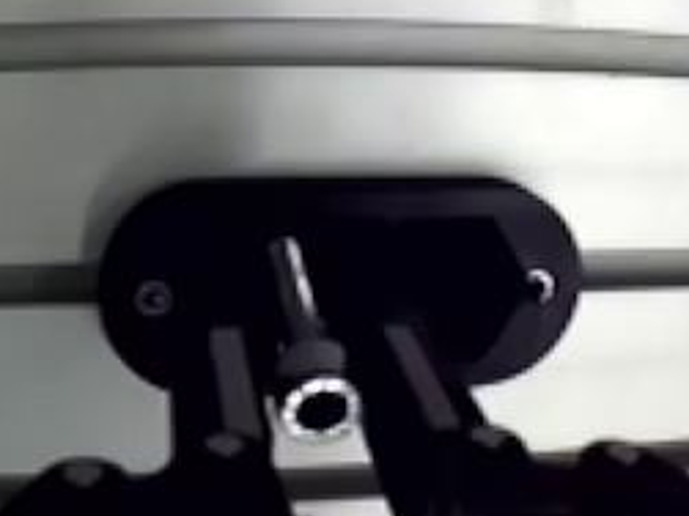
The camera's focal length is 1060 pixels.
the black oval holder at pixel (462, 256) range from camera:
0.216 m
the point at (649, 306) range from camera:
0.248 m
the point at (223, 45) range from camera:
0.214 m
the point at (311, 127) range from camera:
0.218 m
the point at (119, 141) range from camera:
0.210 m
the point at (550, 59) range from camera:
0.230 m
